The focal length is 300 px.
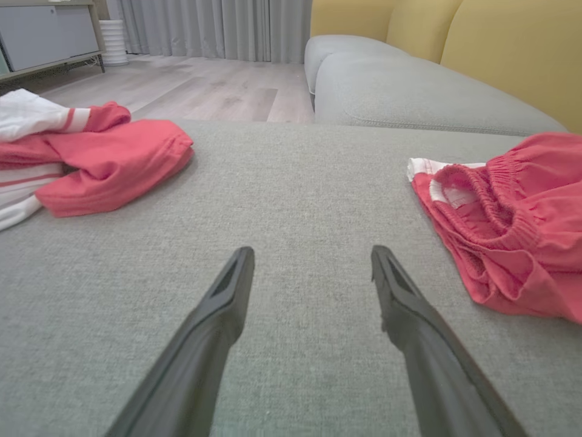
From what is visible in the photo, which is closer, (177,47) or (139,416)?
(139,416)

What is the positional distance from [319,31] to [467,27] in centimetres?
162.2

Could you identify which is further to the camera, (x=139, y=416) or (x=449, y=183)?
(x=449, y=183)

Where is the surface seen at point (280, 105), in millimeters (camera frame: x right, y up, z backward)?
(-63, 719, -1927)

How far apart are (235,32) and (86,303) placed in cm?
378.5

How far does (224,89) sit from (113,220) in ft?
7.31

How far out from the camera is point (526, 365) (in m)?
0.14

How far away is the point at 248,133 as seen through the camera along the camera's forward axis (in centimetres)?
37.3

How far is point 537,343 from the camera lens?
0.478ft

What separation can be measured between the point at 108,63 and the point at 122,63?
160 mm

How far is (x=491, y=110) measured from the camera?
0.63 metres

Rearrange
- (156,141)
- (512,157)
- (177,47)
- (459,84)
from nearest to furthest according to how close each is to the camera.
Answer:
1. (512,157)
2. (156,141)
3. (459,84)
4. (177,47)

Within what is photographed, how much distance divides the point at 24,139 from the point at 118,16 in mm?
4016

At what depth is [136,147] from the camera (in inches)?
9.64

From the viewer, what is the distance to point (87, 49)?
2.33 meters

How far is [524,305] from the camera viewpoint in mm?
150

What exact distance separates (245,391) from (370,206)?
0.523 ft

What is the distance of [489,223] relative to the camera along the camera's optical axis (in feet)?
0.61

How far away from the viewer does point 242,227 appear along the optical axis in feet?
0.70

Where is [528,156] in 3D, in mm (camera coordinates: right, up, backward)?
(175, 46, -205)

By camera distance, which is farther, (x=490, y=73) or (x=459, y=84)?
(x=490, y=73)

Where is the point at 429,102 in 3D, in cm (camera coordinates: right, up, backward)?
(31.0, 26.0, -64.9)

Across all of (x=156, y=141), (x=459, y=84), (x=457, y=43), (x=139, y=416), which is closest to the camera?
(x=139, y=416)
